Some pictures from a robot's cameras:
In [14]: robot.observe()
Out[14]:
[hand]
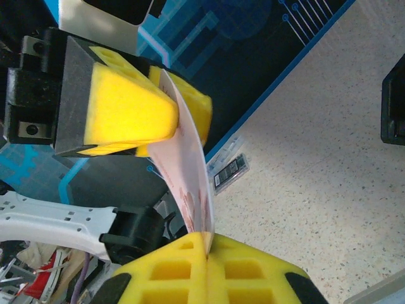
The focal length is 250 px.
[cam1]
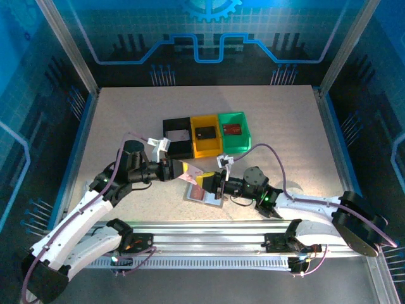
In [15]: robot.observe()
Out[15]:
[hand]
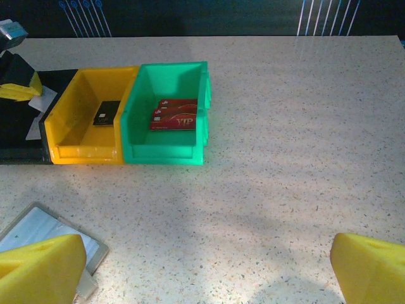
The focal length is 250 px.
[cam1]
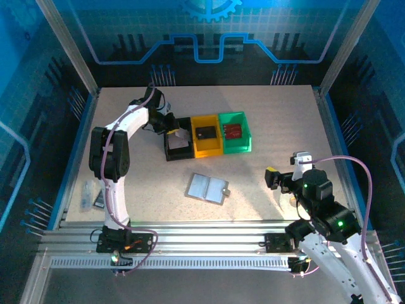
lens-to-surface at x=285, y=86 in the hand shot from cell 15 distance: 48 centimetres
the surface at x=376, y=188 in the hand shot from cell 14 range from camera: 27 centimetres
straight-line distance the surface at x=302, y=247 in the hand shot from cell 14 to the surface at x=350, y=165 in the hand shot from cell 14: 12 centimetres
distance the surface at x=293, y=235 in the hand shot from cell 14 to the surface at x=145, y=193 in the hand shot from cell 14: 48 centimetres
